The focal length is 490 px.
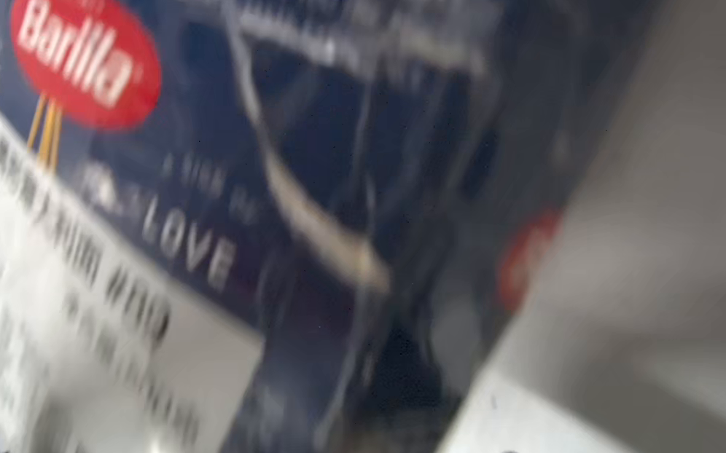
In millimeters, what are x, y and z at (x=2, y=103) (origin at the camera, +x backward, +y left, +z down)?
(-87, 75, -24)

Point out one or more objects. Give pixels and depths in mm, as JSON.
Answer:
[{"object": "wide blue Barilla pack", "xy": [267, 58], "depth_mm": 57}]

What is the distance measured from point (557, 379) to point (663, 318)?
35 mm

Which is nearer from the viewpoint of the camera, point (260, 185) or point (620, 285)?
point (260, 185)

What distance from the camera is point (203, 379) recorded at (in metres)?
0.064

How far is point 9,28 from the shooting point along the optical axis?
84mm

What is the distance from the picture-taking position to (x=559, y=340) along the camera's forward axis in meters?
0.180

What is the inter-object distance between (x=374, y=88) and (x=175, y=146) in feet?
0.096

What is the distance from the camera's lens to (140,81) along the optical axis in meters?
0.067

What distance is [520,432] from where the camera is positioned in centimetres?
18.7

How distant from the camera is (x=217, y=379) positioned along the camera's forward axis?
0.209 ft

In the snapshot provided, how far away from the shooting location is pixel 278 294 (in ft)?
0.197

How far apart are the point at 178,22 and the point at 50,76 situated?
0.034 meters

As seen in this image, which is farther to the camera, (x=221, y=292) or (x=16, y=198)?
(x=16, y=198)

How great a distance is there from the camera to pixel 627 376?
6.79 inches

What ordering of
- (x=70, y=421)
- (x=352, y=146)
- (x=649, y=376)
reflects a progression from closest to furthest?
(x=352, y=146), (x=70, y=421), (x=649, y=376)

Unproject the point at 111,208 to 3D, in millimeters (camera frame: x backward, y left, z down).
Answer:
(-70, 40, -3)
